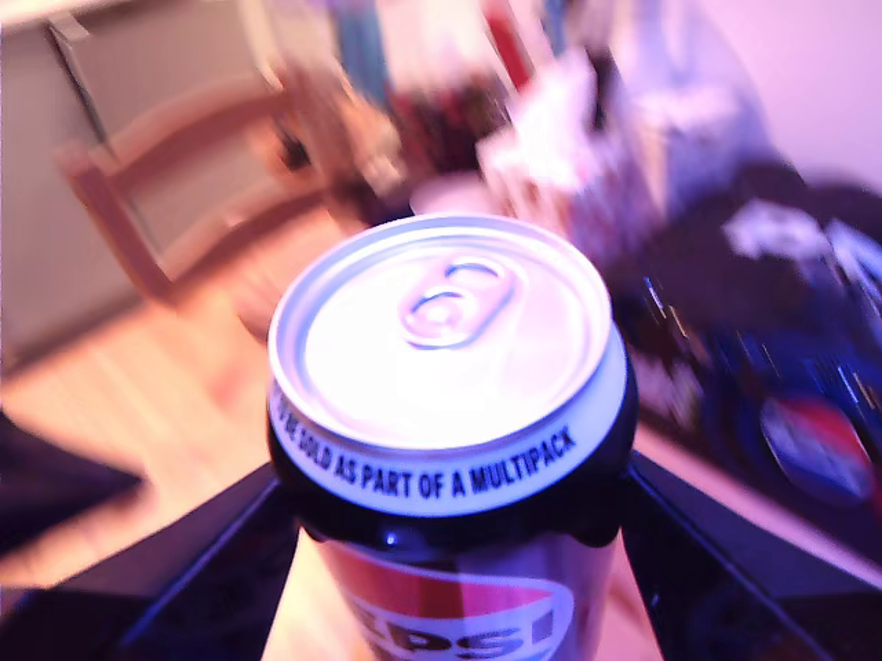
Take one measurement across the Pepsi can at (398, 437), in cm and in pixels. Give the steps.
Real size ≈ 5.5 cm
Edges: (269, 437), (633, 437)
Size in the image = 633 - 269 = 364 px
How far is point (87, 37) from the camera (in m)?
1.561
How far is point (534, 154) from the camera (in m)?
0.623
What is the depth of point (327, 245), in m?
0.698
